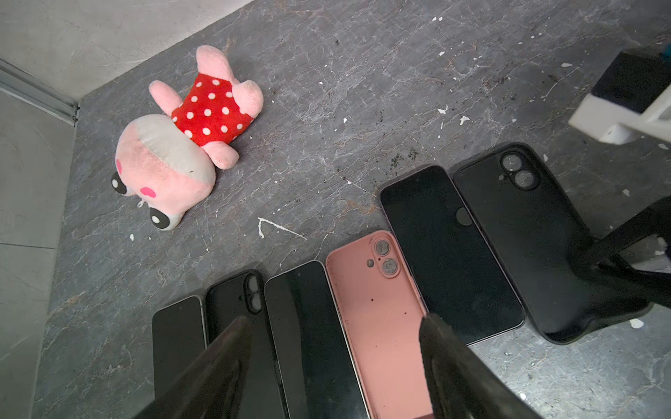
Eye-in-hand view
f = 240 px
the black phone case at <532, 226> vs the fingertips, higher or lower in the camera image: higher
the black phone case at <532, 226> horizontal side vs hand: right
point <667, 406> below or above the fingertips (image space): below
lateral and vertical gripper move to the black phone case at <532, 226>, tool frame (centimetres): 17.7 to the right, then 2.6 down
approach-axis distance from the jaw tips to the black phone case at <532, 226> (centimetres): 11.5
